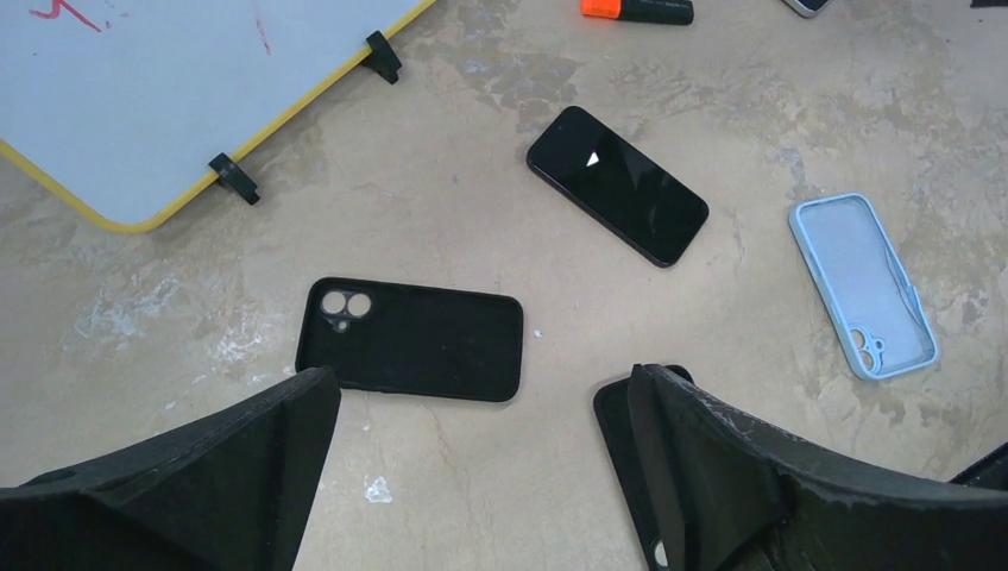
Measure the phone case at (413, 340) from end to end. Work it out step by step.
Physical span: about 15.1 cm
Edges: (303, 329), (520, 351)
Span in pixels = sqrt((520 - 303)^2 + (351 - 329)^2) = 218 px
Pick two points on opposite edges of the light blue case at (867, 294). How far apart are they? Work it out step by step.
Physical span: about 15.4 cm
Edges: (827, 198), (901, 373)
Span in pixels = sqrt((901 - 827)^2 + (373 - 198)^2) = 190 px
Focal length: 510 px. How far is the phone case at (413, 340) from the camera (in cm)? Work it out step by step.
Distance = focal length * physical span / span in pixels = 510 * 15.1 / 218 = 35.3 cm
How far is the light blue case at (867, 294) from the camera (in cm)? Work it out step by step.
Distance = focal length * physical span / span in pixels = 510 * 15.4 / 190 = 41.3 cm
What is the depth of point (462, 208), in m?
0.395
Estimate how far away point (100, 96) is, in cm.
29.6
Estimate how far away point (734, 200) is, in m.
0.428
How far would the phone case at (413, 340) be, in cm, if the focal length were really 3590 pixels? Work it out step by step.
Distance = focal length * physical span / span in pixels = 3590 * 15.1 / 218 = 248.7 cm
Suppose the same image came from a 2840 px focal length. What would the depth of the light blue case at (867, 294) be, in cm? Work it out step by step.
Distance = focal length * physical span / span in pixels = 2840 * 15.4 / 190 = 230.2 cm
